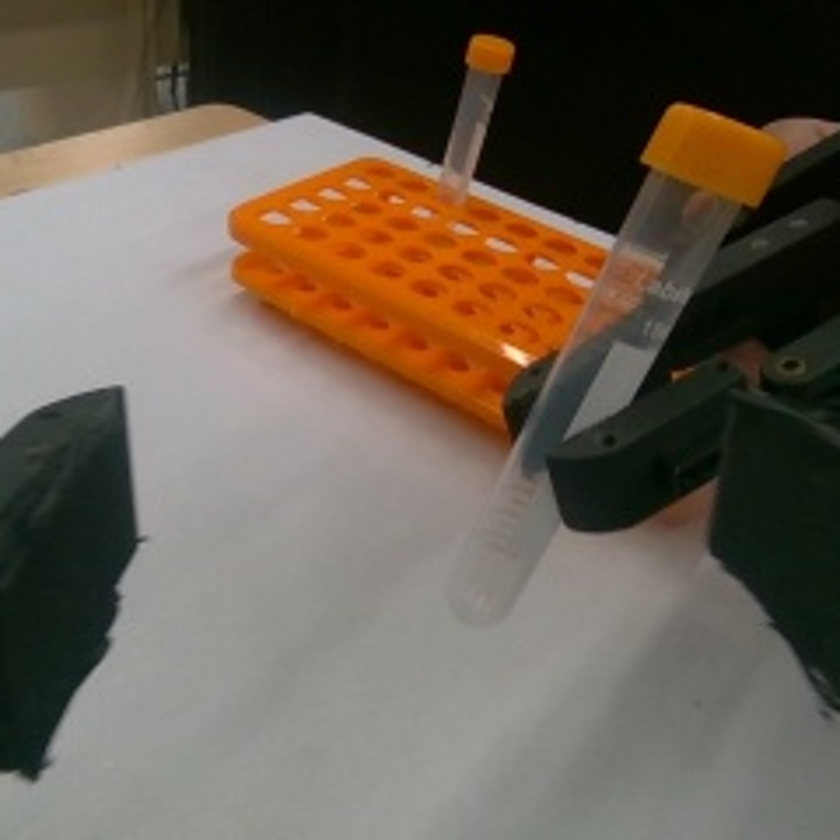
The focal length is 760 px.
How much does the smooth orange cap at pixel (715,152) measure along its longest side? 2.0 cm
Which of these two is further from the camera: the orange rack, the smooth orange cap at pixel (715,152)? The orange rack
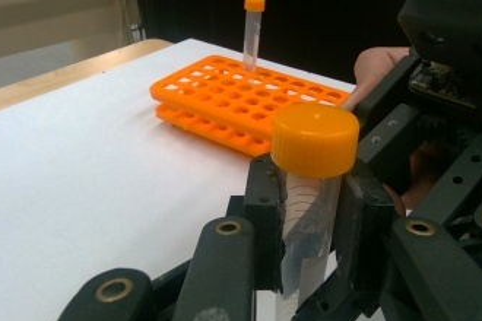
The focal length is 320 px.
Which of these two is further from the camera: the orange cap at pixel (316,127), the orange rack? The orange rack
